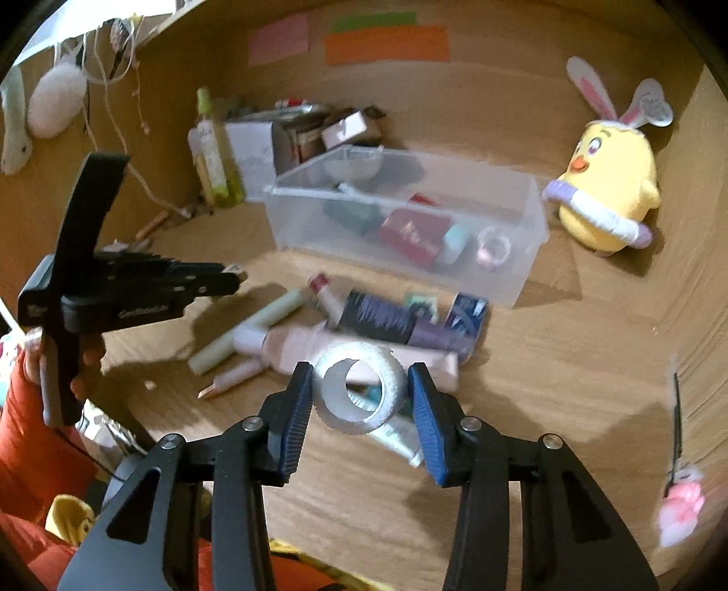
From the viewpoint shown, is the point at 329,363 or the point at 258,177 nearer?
the point at 329,363

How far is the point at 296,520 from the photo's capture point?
116 millimetres

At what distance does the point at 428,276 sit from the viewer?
0.790ft

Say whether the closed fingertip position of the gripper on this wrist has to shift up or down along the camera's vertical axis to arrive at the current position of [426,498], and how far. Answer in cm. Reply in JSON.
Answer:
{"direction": "down", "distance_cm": 7.0}

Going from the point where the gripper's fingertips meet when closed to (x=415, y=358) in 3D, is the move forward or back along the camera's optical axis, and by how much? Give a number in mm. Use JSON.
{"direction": "forward", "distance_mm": 29}

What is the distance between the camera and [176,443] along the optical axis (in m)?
0.061

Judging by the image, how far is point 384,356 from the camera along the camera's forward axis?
0.354ft

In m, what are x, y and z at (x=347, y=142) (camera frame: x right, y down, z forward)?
(-0.017, -0.248, 0.386)

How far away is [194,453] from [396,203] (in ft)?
0.655

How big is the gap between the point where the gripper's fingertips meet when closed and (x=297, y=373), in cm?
3.6

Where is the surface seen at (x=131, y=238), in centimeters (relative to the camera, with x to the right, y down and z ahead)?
(-41.3, -11.5, 37.8)

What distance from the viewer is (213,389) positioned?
0.563ft

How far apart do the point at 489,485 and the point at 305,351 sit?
0.455 ft

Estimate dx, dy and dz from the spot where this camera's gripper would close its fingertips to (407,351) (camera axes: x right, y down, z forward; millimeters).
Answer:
(28, -8, 33)

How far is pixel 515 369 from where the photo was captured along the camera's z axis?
174mm

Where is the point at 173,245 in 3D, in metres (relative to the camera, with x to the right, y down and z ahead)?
(-0.283, -0.087, 0.357)

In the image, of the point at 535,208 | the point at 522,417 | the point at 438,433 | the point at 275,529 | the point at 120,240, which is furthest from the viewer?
the point at 120,240

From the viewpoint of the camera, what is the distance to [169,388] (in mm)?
181

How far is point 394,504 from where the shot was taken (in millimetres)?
121

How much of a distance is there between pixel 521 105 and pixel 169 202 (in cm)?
63.7

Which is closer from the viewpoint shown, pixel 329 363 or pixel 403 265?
pixel 329 363

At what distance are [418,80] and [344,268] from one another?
33.6cm

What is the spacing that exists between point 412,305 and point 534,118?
36.6 centimetres

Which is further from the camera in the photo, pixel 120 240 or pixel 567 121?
pixel 120 240

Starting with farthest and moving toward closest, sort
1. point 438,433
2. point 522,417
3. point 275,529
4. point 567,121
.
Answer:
point 567,121
point 522,417
point 275,529
point 438,433

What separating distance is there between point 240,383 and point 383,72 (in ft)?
1.552

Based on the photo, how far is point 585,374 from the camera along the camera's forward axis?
0.522 ft
